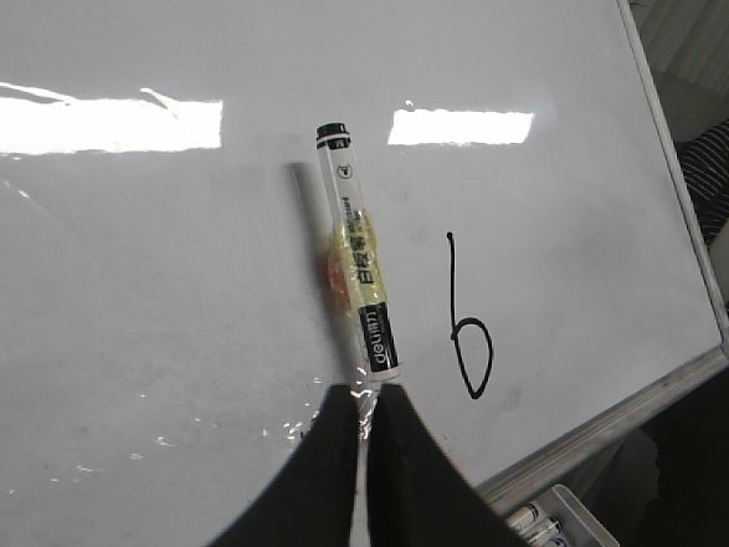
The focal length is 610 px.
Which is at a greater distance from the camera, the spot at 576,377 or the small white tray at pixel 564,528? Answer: The small white tray at pixel 564,528
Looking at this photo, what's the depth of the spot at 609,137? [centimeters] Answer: 48.0 cm
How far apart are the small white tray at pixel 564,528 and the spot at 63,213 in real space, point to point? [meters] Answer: 0.471 m
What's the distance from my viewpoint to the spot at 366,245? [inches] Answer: 10.7 in
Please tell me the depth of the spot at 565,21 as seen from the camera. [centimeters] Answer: 46.4 cm
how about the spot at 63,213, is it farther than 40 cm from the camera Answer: No
